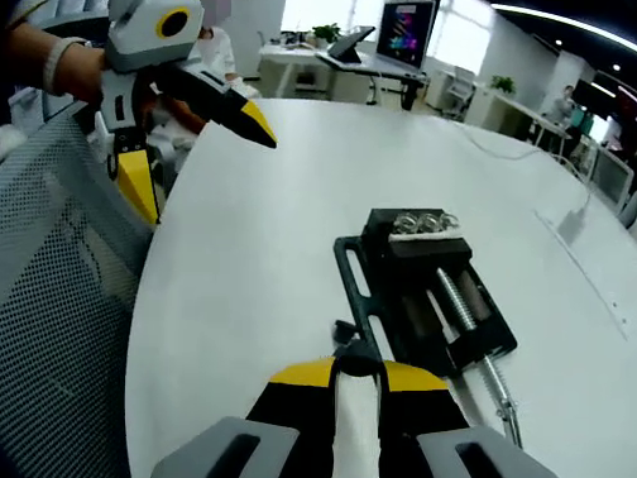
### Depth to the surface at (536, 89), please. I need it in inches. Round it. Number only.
130

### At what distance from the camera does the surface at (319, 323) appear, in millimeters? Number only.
196

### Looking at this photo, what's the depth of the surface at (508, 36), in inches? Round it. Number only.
109

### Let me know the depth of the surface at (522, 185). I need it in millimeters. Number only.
446

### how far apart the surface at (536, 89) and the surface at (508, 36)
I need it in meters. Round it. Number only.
1.28

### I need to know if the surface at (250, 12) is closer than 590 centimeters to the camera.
yes

